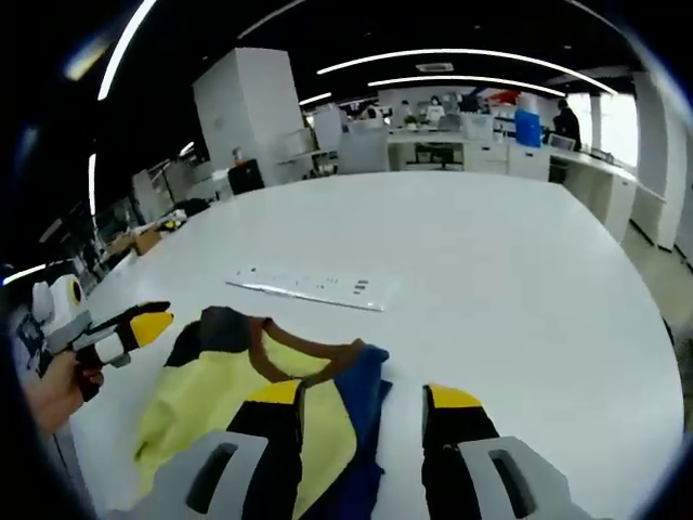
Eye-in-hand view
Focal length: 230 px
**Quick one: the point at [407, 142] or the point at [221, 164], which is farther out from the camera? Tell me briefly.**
My answer is the point at [221, 164].

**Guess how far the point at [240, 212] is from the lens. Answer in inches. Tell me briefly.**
Looks like 28.2in.

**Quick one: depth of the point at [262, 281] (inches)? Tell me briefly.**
The camera is 13.2in from the point at [262, 281].

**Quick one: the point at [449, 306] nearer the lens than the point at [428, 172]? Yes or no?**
yes

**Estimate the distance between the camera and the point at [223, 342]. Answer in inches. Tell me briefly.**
Roughly 8.0in.

